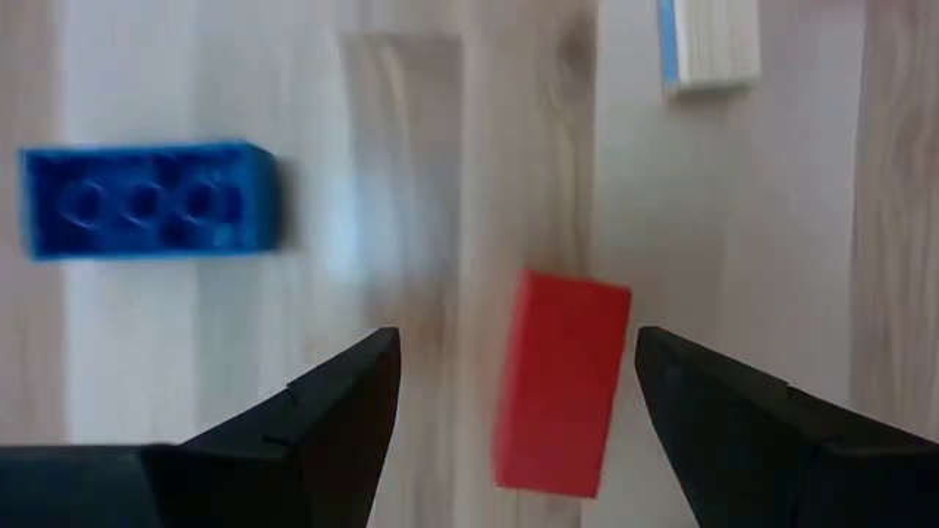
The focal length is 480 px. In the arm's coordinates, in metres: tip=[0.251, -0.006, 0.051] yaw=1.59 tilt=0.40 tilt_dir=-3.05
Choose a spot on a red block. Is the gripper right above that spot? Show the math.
Red block: pixel (572, 313)
Going straight down, the gripper lands at: (513, 341)
Offset right in the picture ≈ 0.016 m
Offset up in the picture ≈ 0.008 m
Picture right, in the arm's axes = (cos(yaw), sin(yaw)) = (cos(1.59), sin(1.59)) = (-0.019, 1.000)
Picture up, in the arm's axes = (-sin(yaw), cos(yaw)) = (-1.000, -0.019)
Move = offset right × picture right + offset up × picture up = 0.016 × (-0.019, 1.000) + 0.008 × (-1.000, -0.019) = (-0.008, 0.016) m
Goal = tip + move = (0.251, -0.006) + (-0.008, 0.016) = (0.243, 0.010) m
Length of the move = √((-0.008)² + 0.016²) = 0.018 m
Lined up (within 0.02 m)? 0.018 < 0.02, so yes
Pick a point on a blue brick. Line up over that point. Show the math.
Blue brick: pixel (165, 200)
Going straight down, the gripper lands at: (513, 341)
Offset right in the picture ≈ -0.100 m
Offset up in the picture ≈ 0.040 m
Picture right, in the arm's axes = (cos(yaw), sin(yaw)) = (cos(1.59), sin(1.59)) = (-0.019, 1.000)
Picture up, in the arm's axes = (-sin(yaw), cos(yaw)) = (-1.000, -0.019)
Move = offset right × picture right + offset up × picture up = -0.100 × (-0.019, 1.000) + 0.040 × (-1.000, -0.019) = (-0.038, -0.101) m
Goal = tip + move = (0.251, -0.006) + (-0.038, -0.101) = (0.213, -0.107) m
Length of the move = √((-0.038)² + (-0.101)²) = 0.108 m
Lined up already (within 0.02 m)? 0.108 ≥ 0.02, so no
